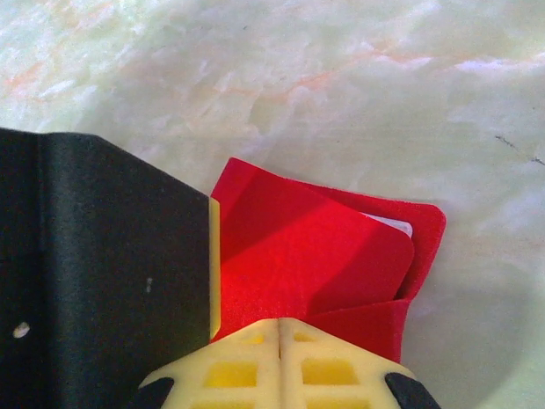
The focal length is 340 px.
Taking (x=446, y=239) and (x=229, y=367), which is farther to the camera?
(x=446, y=239)

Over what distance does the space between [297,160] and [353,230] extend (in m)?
0.039

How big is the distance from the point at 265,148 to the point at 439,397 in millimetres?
104

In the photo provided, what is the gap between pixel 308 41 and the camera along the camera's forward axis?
0.510ft

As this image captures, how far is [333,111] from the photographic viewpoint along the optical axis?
0.138 metres

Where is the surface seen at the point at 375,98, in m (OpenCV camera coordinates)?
(0.040, -0.041, 0.133)

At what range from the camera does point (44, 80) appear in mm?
228

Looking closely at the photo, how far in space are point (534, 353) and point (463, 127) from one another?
71 millimetres

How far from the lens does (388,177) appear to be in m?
0.120

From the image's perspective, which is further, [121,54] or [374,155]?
[121,54]

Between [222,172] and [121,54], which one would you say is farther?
[121,54]

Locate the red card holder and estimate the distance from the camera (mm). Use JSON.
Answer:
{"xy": [323, 249], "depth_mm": 112}

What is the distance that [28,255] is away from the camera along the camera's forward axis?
0.053 m

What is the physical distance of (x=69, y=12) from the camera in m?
0.249

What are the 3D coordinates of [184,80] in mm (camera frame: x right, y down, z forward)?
(-46, -64, 177)

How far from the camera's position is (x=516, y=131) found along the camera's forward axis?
110mm

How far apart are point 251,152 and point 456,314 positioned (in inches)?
3.72

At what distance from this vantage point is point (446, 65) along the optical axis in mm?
127
